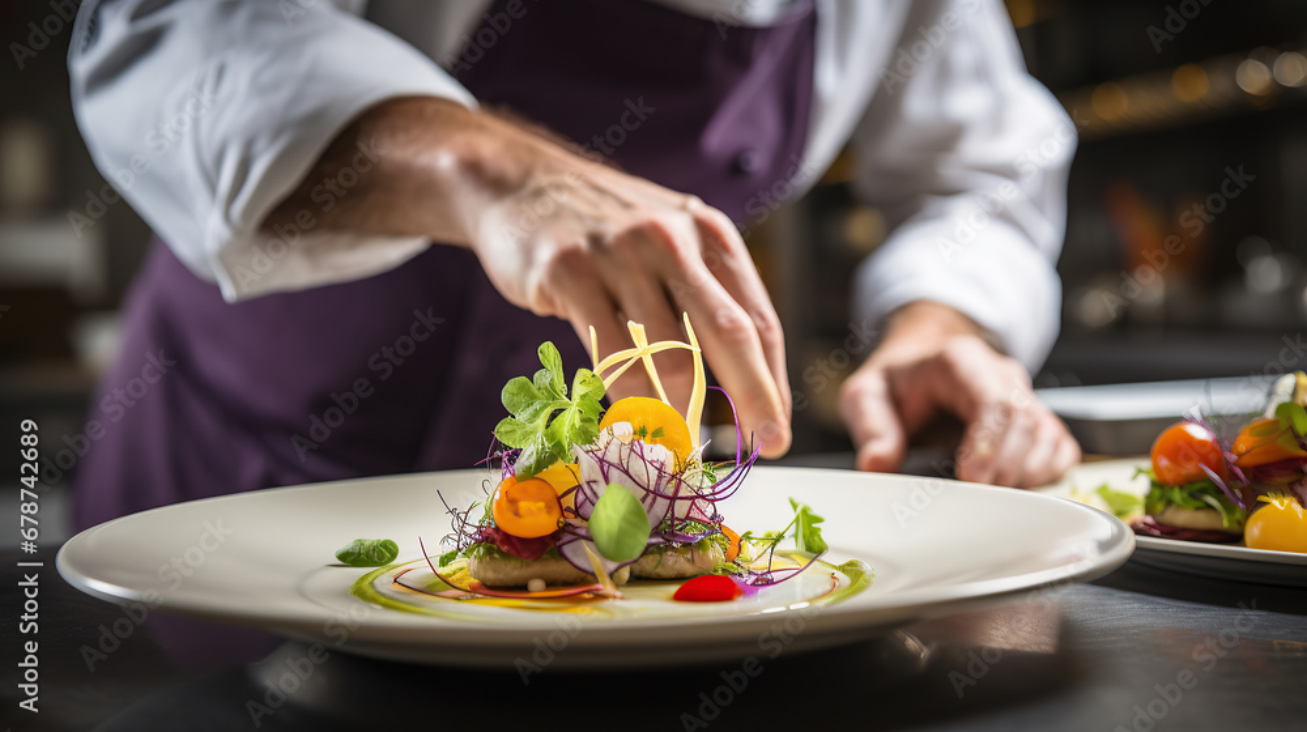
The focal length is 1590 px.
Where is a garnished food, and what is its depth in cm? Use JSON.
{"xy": [613, 494], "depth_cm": 42.8}
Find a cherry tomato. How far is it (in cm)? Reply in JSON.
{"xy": [652, 424], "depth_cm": 47.6}
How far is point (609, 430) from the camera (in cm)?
46.3
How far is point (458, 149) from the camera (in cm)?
54.3
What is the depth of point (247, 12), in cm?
61.5
